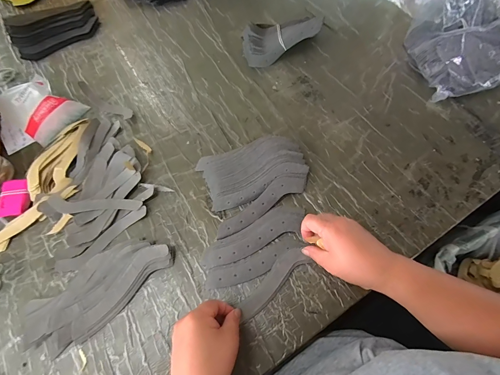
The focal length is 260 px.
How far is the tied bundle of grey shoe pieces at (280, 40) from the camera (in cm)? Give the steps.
Edges: (242, 37), (320, 29)
Real size: about 17.5 cm
Apparent size = sqrt((320 - 242)^2 + (37 - 29)^2) = 78 px
Depth = focal length * real size / apparent size = 260 * 17.5 / 78 = 58.3 cm
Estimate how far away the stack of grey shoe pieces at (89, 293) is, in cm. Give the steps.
Edges: (24, 344), (167, 244)
Real size: about 25.9 cm
Apparent size = sqrt((167 - 24)^2 + (344 - 244)^2) = 174 px
Depth = focal length * real size / apparent size = 260 * 25.9 / 174 = 38.7 cm
